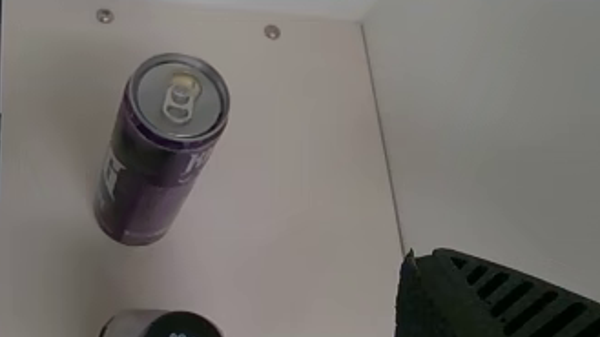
The can seen at <175, 101> lies at roughly 37.5 cm from the camera.
A gripper closing on the can seen at <175, 101> needs an opening of about 5.2 cm.
